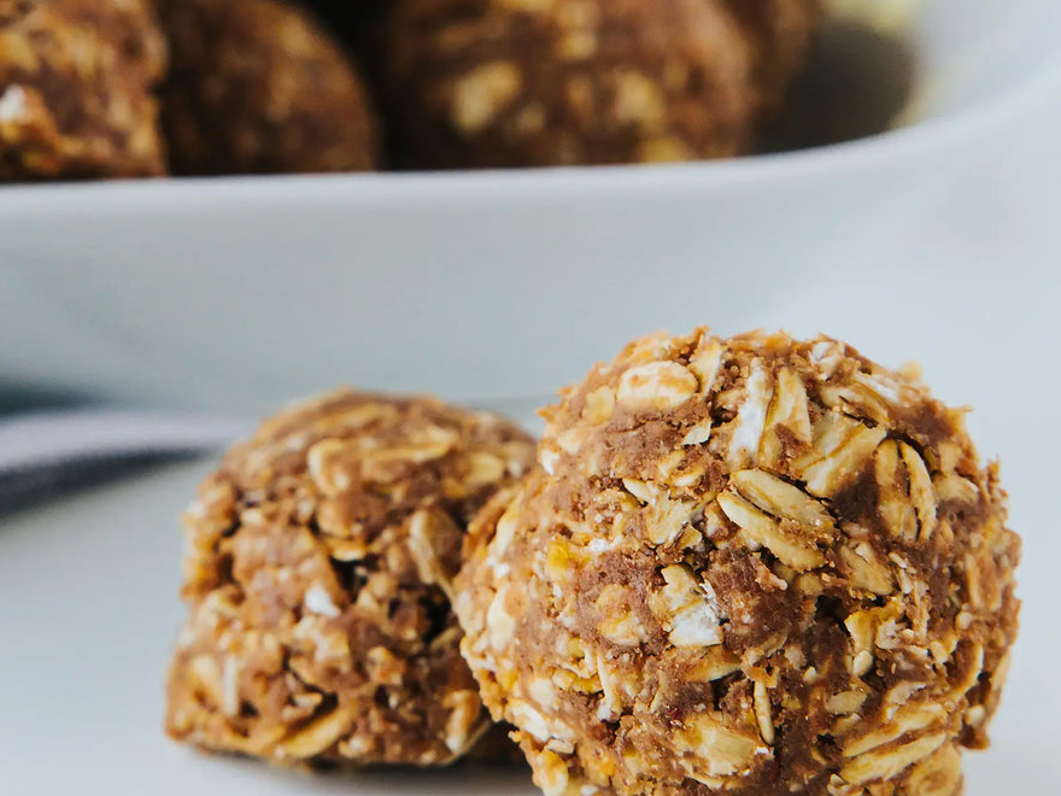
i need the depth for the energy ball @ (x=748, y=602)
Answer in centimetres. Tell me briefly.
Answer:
Around 16.0 cm.
